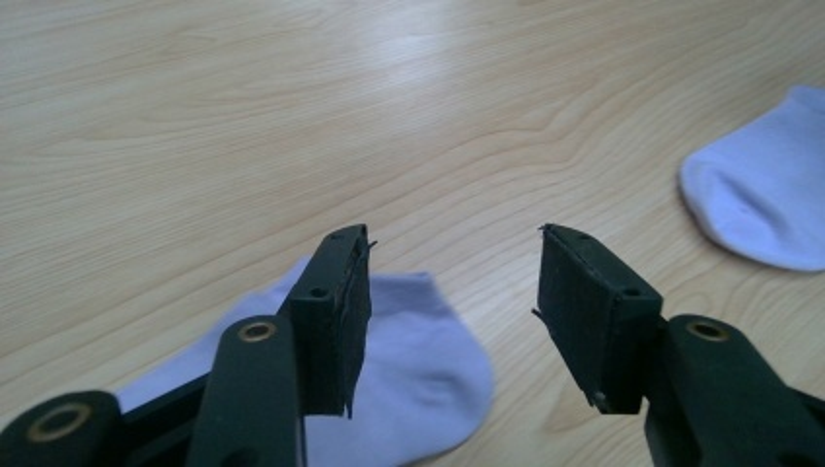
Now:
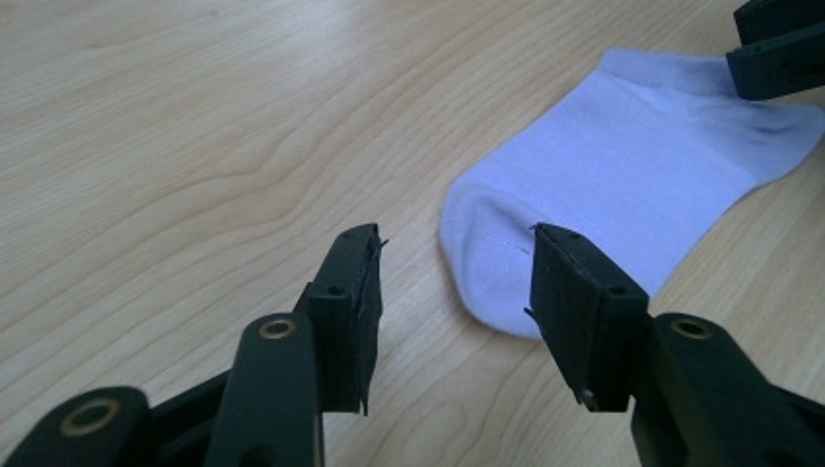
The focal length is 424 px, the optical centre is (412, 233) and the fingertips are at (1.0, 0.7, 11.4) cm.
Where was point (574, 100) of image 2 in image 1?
[774, 117]
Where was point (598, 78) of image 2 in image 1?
[793, 103]
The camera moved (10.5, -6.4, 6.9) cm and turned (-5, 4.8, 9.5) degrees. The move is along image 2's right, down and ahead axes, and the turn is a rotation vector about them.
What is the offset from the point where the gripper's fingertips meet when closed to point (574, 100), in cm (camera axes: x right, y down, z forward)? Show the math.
Same point in image 1: (774, 117)
Lens distortion: small
With the camera's turn undone = (774, 117) rotated by (5, -4.8, -9.5) degrees = (702, 31)
Disparity in x = 702 − 574 = 128 px
Pixels from centre = 702 − 412 = 290 px
Depth = (focal length × move right − pixels from centre × move ahead) ÷ disparity = (424 × 10.5 − 290 × 6.9) ÷ 128 = (4452 − 2001) ÷ 128 = 2451 ÷ 128 = 19.1 cm
Right of the camera = (x − centre x) × depth ÷ focal length = (574 − 412) × 19.1 ÷ 424 = 7.3 cm
Down from the camera = (y − centre y) × depth ÷ focal length = (100 − 233) × 19.1 ÷ 424 = -6.0 cm
From the fingertips = (right, down, depth) − fingertips = (7.3, -6.0, 19.1) − (1.0, 0.7, 11.4) = (6.3, -6.7, 7.7) cm
Between the fingers? no
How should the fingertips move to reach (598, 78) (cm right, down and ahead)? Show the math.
Same point in image 1: (793, 103)
Lens distortion: small
With the camera's turn undone = (793, 103) rotated by (5, -4.8, -9.5) degrees = (717, 14)
Disparity in x = 717 − 598 = 119 px
Pixels from centre = 717 − 412 = 305 px
Depth = (focal length × move right − pixels from centre × move ahead) ÷ disparity = (424 × 10.5 − 305 × 6.9) ÷ 119 = (4452 − 2104.5) ÷ 119 = 2347.5 ÷ 119 = 19.7 cm
Right of the camera = (x − centre x) × depth ÷ focal length = (598 − 412) × 19.7 ÷ 424 = 8.6 cm
Down from the camera = (y − centre y) × depth ÷ focal length = (78 − 233) × 19.7 ÷ 424 = -7.2 cm
From the fingertips = (right, down, depth) − fingertips = (8.6, -7.2, 19.7) − (1.0, 0.7, 11.4) = (7.6, -7.9, 8.3) cm
Between the fingers? no
